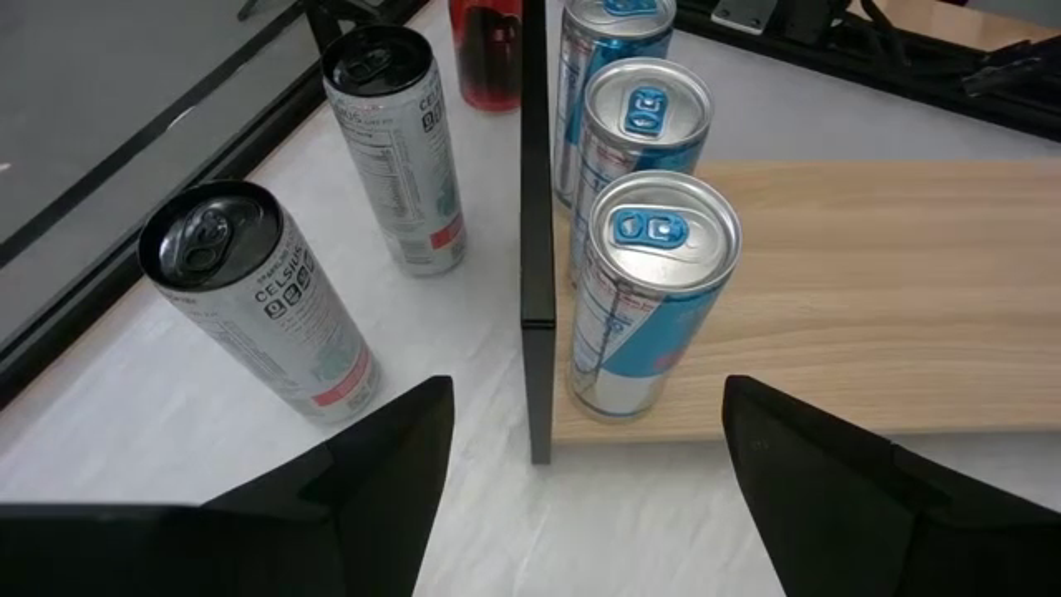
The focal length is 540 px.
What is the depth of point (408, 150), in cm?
27.6
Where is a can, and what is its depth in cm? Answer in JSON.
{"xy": [229, 264], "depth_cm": 20.0}
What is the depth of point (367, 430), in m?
0.078
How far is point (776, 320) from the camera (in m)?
0.311
